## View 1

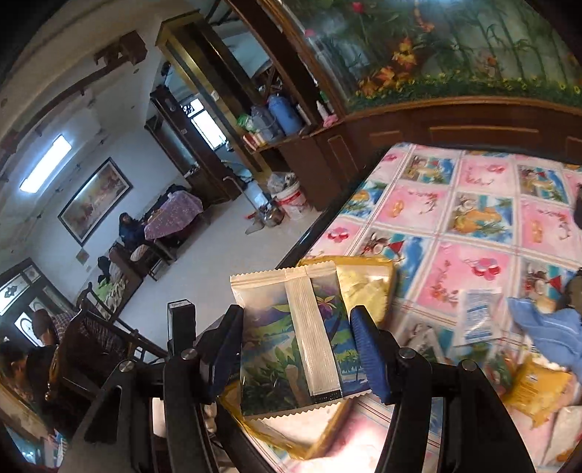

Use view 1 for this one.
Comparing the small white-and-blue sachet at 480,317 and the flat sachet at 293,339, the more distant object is the small white-and-blue sachet.
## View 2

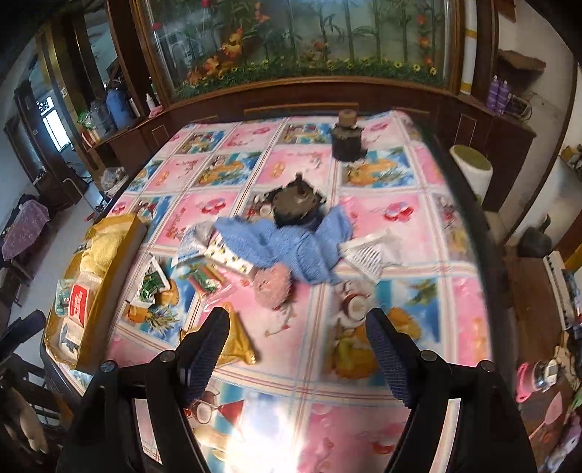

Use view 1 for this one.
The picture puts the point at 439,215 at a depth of 37 cm.
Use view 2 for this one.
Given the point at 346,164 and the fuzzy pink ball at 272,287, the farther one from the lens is the point at 346,164.
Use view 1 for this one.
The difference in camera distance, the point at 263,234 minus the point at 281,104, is 85 cm.
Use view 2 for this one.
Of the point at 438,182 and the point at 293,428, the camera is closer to the point at 293,428.
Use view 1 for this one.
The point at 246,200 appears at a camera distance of 349 cm.
